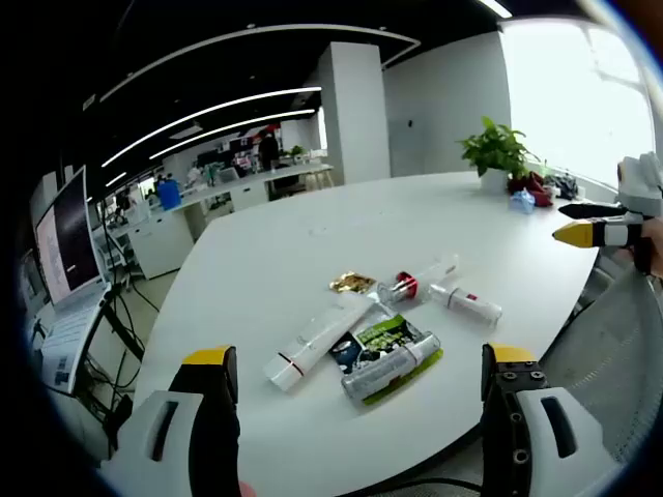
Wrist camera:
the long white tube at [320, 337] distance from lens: 26.6 cm.
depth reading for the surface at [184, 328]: 31.1 cm.
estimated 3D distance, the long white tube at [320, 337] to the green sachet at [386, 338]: 8.9 cm.
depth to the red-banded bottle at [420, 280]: 35.4 cm.
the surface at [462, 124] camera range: 209.4 cm.
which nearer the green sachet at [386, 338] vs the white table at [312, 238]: The green sachet.
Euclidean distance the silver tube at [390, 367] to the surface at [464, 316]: 15.7 cm.
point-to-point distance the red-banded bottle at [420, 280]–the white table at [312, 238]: 34.7 cm.
